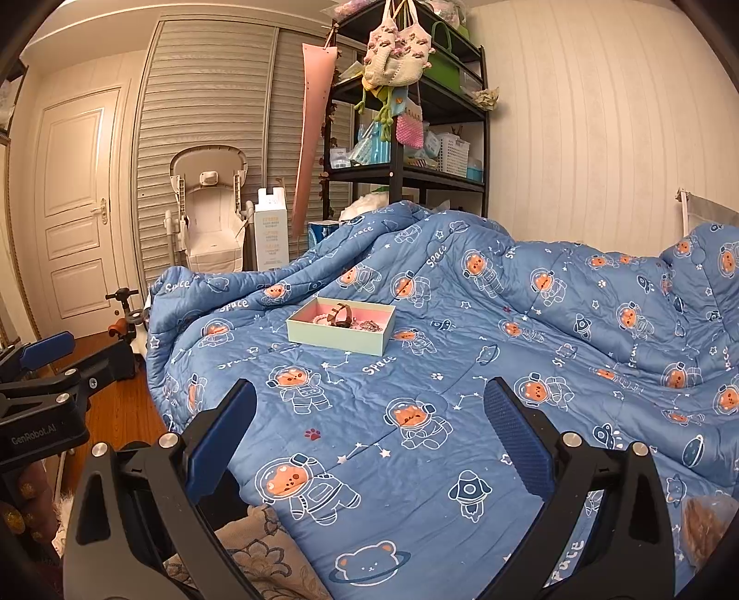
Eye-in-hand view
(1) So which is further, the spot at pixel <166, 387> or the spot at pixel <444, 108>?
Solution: spot at pixel <444, 108>
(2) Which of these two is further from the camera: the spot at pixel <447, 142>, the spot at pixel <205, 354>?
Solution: spot at pixel <447, 142>
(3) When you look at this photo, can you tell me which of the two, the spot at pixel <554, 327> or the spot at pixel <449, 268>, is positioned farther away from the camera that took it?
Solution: spot at pixel <449, 268>
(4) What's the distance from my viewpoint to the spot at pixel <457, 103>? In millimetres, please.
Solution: 1130
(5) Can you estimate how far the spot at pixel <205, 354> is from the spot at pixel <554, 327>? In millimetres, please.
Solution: 768
